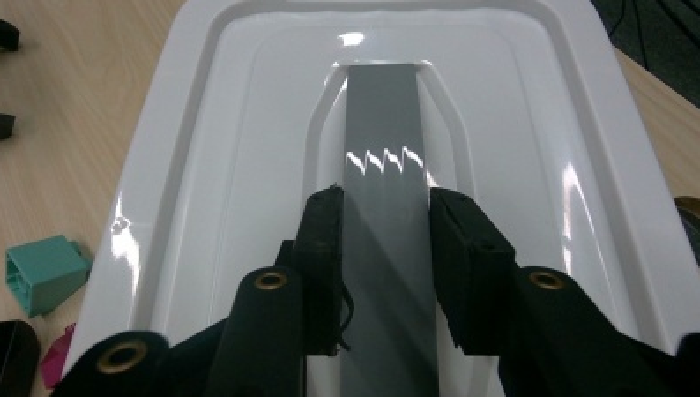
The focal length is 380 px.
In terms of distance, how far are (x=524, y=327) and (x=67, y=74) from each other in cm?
38.6

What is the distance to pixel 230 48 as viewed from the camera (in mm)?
192

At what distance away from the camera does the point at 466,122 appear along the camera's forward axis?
0.167 metres

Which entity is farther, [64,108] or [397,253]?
[64,108]

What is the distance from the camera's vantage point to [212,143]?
0.172 meters

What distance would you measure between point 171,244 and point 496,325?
125 millimetres

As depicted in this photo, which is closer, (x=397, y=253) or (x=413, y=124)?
(x=397, y=253)

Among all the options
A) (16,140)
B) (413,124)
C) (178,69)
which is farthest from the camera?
(16,140)

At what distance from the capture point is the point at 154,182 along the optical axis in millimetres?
151

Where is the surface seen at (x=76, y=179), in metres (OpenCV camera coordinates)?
(-0.197, -0.014, 0.276)

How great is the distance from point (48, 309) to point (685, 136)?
17.61 inches

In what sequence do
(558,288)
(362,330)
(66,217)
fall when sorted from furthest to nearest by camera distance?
(66,217) > (362,330) > (558,288)

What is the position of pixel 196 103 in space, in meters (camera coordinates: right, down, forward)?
(-0.071, -0.044, 0.176)

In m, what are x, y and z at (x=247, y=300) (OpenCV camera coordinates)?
(-0.017, 0.017, 0.064)

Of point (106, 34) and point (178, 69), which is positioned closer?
point (178, 69)

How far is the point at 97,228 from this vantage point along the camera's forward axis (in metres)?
0.260

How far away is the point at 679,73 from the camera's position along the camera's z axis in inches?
41.81

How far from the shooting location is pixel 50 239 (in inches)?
9.45

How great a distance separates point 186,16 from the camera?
0.624 ft

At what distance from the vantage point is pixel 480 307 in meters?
0.076

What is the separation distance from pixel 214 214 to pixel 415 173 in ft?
0.291

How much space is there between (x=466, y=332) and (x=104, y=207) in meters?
0.271

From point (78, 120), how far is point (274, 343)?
12.80 inches
